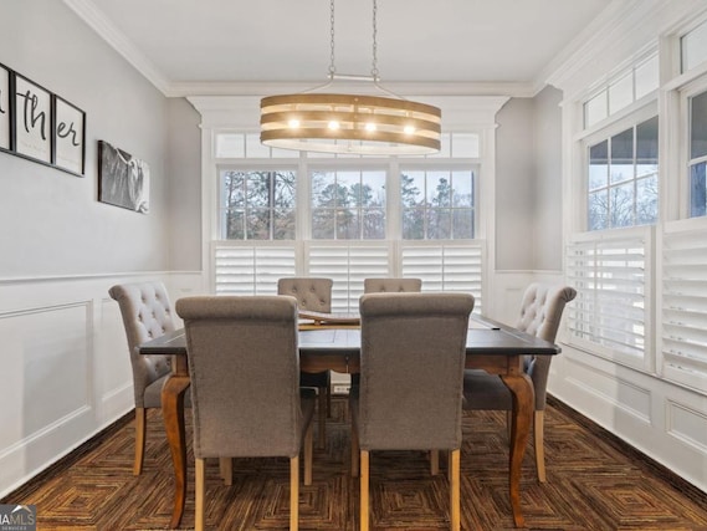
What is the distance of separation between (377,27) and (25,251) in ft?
8.32

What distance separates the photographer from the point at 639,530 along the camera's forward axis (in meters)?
2.02

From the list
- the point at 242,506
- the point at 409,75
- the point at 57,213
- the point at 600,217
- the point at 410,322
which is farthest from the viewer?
the point at 409,75

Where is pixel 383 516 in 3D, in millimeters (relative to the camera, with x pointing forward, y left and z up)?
(2127, -132, -1108)

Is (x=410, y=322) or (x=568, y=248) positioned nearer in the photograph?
(x=410, y=322)

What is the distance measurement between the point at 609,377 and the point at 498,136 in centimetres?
233

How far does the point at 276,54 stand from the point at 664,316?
10.4 ft

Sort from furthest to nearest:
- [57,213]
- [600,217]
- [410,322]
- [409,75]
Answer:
[409,75], [600,217], [57,213], [410,322]

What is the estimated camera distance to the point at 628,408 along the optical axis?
2927 millimetres

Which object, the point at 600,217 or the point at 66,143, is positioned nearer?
the point at 66,143

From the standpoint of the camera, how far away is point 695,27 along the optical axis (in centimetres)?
249

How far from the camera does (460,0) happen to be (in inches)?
116

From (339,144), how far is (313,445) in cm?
194

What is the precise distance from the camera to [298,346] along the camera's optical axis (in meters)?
2.04

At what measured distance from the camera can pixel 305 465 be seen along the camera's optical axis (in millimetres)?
2451

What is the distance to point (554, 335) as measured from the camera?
7.93 ft

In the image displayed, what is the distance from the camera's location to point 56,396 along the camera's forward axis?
2.72 metres

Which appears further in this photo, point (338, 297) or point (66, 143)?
point (338, 297)

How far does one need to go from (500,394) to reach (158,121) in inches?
142

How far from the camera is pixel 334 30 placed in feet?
10.9

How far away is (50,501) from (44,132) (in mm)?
1859

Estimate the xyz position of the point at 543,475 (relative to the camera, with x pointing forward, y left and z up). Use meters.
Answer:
(2.45, -0.97, -1.07)

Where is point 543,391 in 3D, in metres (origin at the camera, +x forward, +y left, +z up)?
(2.48, -0.98, -0.65)
